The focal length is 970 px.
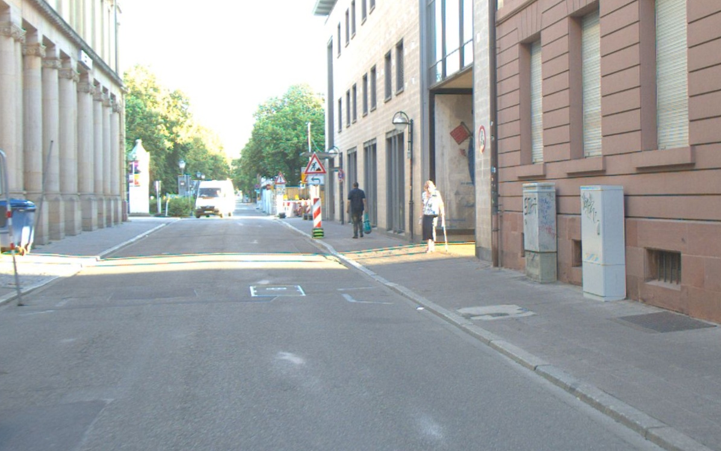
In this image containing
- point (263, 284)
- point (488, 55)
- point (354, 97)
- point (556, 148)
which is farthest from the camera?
point (354, 97)

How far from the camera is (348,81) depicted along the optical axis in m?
44.5

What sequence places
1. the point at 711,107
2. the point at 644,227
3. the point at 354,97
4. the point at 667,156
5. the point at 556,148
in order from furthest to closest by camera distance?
the point at 354,97, the point at 556,148, the point at 644,227, the point at 667,156, the point at 711,107

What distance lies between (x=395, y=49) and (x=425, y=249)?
372 inches

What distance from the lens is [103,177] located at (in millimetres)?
46945

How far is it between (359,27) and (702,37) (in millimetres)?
30362

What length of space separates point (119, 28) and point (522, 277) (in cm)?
4263

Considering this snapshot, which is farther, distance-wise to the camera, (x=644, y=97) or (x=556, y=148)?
(x=556, y=148)

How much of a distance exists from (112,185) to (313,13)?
49.6 ft

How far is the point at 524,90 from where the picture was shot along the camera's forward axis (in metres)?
17.9

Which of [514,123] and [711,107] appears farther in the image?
[514,123]

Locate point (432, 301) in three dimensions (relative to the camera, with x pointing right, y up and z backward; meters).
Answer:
(1.03, -1.04, -14.03)

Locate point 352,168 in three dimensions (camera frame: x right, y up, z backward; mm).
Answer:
(-344, 2435, -43829)

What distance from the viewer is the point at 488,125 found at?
20.3m

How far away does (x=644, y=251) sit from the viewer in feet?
40.9

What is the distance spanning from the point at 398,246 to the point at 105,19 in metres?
26.6

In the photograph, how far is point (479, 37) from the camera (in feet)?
67.9

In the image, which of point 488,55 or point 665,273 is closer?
point 665,273

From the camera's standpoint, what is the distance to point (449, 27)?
24902 mm

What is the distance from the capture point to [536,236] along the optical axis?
627 inches

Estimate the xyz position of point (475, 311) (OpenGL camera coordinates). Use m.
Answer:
(1.48, -1.06, -12.61)

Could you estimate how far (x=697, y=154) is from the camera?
11052 mm

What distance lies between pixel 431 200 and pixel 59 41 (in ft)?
54.8
